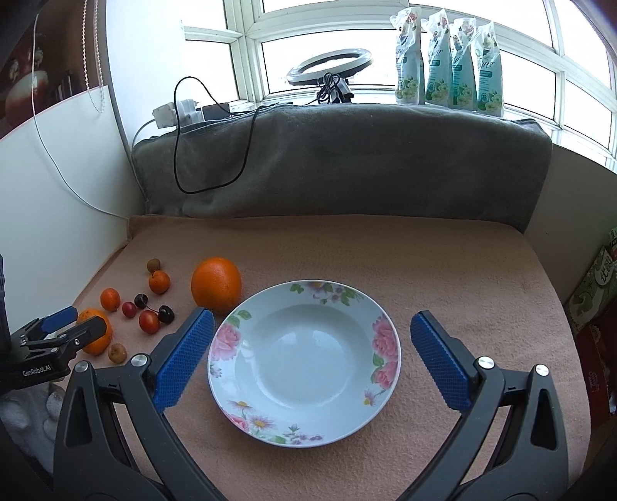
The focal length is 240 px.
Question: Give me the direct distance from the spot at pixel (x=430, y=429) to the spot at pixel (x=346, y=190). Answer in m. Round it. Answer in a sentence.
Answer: The direct distance between the spot at pixel (x=430, y=429) and the spot at pixel (x=346, y=190) works out to 0.33 m.

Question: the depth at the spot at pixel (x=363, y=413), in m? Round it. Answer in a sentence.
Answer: Measured from the camera, the spot at pixel (x=363, y=413) is 0.15 m away.

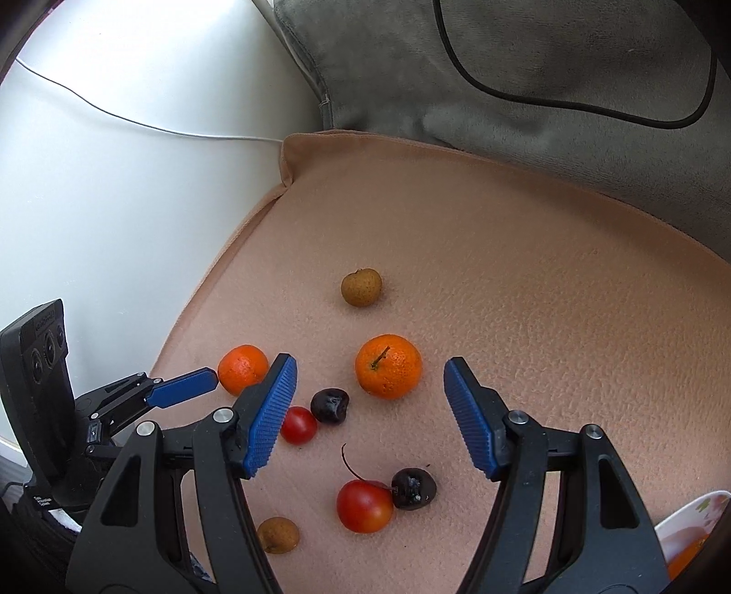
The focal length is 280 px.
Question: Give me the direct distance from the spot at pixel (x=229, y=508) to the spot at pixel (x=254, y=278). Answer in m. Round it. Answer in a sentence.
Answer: The direct distance between the spot at pixel (x=229, y=508) and the spot at pixel (x=254, y=278) works out to 0.24 m.

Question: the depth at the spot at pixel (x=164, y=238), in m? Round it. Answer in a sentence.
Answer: Measured from the camera, the spot at pixel (x=164, y=238) is 0.23 m away.

